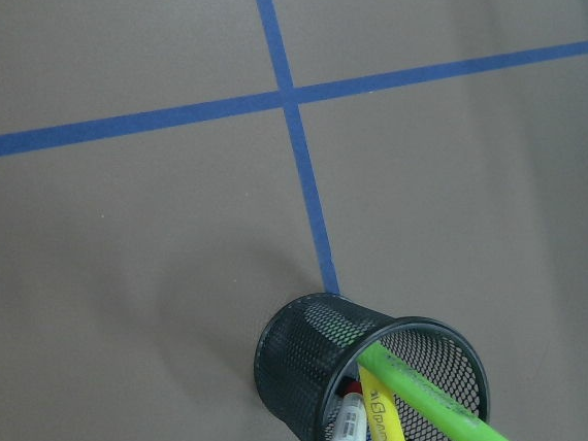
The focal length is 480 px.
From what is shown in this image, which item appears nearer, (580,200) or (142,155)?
(142,155)

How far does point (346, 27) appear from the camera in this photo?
0.995ft

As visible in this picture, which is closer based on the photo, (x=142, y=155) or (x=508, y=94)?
(x=142, y=155)

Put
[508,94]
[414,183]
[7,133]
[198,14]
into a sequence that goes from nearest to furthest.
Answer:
[7,133], [198,14], [414,183], [508,94]

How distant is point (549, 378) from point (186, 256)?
0.995ft

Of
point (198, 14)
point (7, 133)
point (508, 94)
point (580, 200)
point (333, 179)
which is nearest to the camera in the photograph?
point (7, 133)

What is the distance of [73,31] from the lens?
0.805 feet

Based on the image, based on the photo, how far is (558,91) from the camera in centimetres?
37.5

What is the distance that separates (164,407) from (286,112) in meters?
0.183

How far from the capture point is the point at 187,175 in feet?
0.879

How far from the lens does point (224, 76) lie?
275 millimetres

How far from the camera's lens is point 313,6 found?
294 millimetres

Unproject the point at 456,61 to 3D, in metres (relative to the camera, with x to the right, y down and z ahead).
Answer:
(0.115, -0.113, 0.337)

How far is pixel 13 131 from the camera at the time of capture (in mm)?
236

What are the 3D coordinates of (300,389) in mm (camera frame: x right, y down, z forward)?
(3, 82, 232)

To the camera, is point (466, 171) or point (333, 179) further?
point (466, 171)

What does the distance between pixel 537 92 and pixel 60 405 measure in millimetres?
383

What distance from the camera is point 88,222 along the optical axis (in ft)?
0.818

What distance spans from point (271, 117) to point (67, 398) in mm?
188

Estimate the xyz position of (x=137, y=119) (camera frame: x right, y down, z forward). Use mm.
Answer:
(-84, -54, 258)

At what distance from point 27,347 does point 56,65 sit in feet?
0.467

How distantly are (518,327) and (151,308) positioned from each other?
27.1cm

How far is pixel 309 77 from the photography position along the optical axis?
0.967ft
